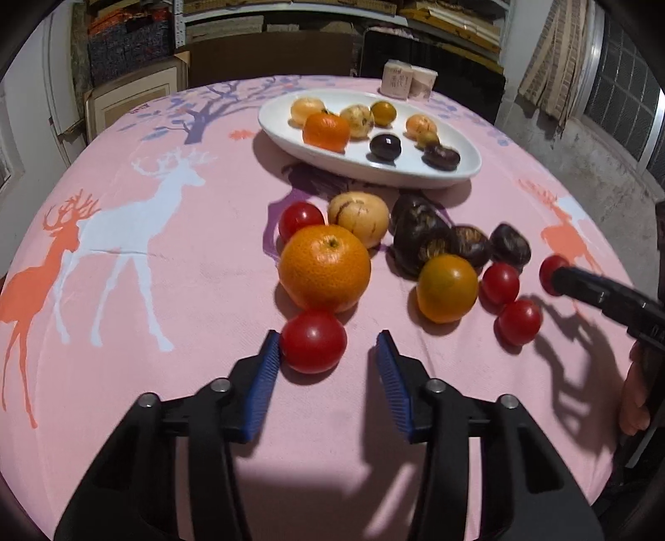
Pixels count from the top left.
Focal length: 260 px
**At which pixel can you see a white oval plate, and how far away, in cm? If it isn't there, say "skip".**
(x=416, y=172), 17.4 cm

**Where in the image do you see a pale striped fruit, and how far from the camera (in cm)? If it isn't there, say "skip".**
(x=358, y=217), 14.6 cm

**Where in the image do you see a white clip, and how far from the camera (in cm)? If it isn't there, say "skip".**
skip

